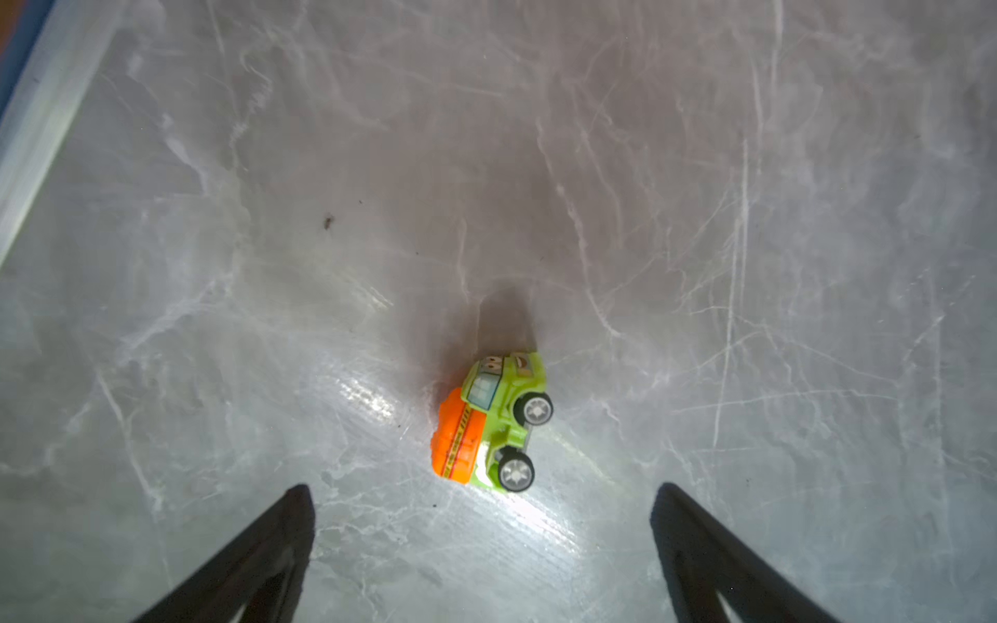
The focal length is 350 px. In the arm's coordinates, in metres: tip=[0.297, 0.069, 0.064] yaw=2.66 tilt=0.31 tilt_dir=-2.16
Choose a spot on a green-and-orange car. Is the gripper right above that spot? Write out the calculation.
Green-and-orange car: at (489, 411)
Going straight down, the gripper lands at: (480, 448)
Offset right in the image ≈ 0.003 m
Offset up in the image ≈ 0.013 m
Image right, in the arm's axes = (cos(yaw), sin(yaw)) = (cos(2.66), sin(2.66)) = (-0.886, 0.463)
Image up, in the arm's axes = (-sin(yaw), cos(yaw)) = (-0.463, -0.886)
Move = offset right × image right + offset up × image up = 0.003 × (-0.886, 0.463) + 0.013 × (-0.463, -0.886) = (-0.009, -0.010) m
Target = tip + move = (0.297, 0.069) + (-0.009, -0.010) = (0.288, 0.059) m
Distance to move = √((-0.009)² + (-0.010)²) = 0.013 m
Lined up (within 0.02 m)? 0.013 < 0.02, so yes
